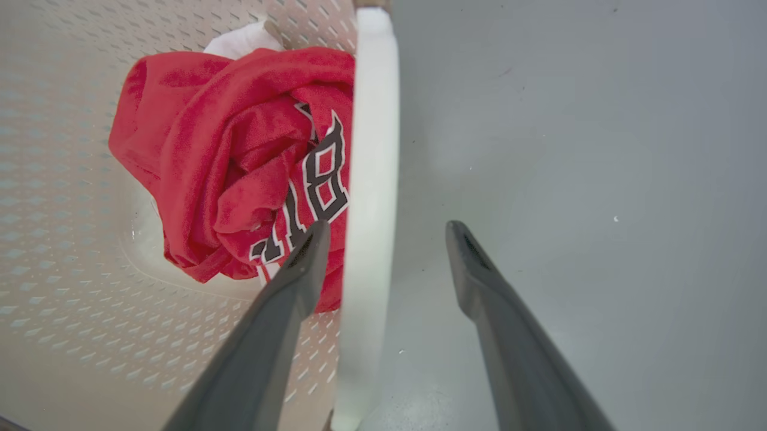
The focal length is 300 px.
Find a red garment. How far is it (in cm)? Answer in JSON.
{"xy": [217, 130], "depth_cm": 16.6}
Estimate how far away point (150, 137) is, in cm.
18.2
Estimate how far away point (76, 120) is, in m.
0.25
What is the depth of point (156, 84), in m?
0.17
